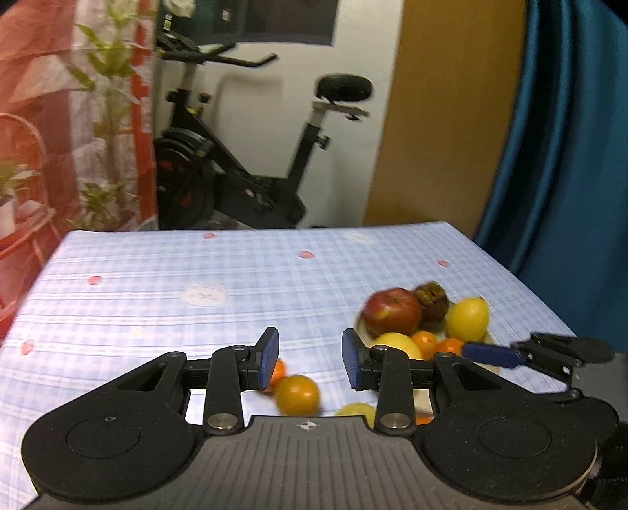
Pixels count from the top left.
the spot at column 106, row 363 camera range	25.3 centimetres.
the spot at column 258, row 151 camera range	131.2 centimetres.
the spot at column 251, row 93 camera range	116.9 centimetres.
the spot at column 90, row 192 camera range	75.4 centimetres.
the spot at column 488, row 335 camera range	31.5 centimetres.
the spot at column 271, row 85 camera range	113.4 centimetres.
depth at the spot at column 245, row 236	51.5 centimetres.
distance the spot at column 488, row 335 to the spot at column 258, row 151	126.5 centimetres.
